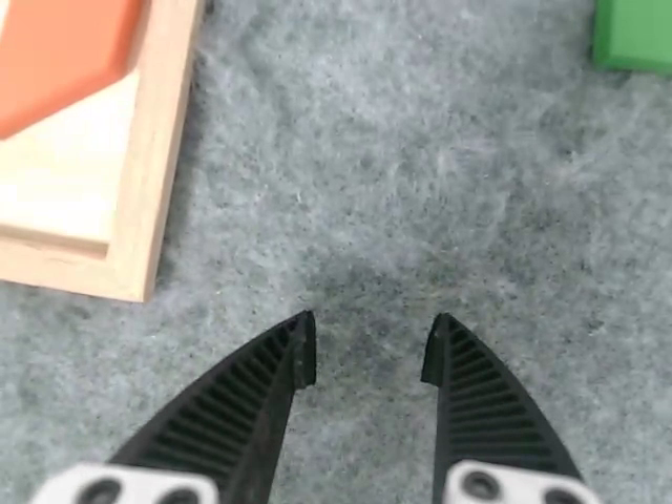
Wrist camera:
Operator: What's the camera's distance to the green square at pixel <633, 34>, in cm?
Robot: 13.1 cm
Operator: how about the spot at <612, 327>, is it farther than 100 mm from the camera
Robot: Yes
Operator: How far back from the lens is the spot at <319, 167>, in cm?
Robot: 13.6 cm
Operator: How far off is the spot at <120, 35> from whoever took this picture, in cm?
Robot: 12.1 cm
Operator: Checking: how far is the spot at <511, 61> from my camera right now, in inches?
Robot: 5.5 in
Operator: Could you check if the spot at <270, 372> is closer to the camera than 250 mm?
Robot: Yes
